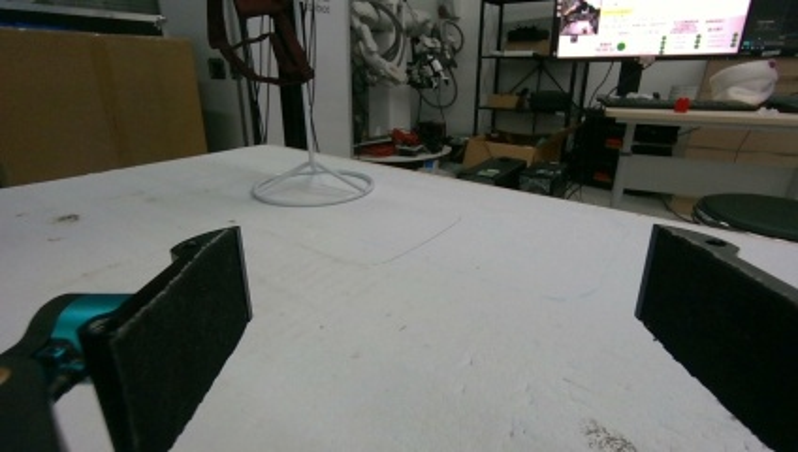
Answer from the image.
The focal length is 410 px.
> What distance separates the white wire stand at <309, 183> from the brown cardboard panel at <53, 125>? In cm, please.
143.2 cm
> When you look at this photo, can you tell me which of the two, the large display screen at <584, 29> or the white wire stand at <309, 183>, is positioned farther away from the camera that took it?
the large display screen
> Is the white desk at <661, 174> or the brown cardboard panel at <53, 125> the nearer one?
the brown cardboard panel
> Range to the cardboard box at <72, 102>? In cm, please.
142.2 cm
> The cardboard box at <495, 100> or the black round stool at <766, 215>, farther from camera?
the cardboard box
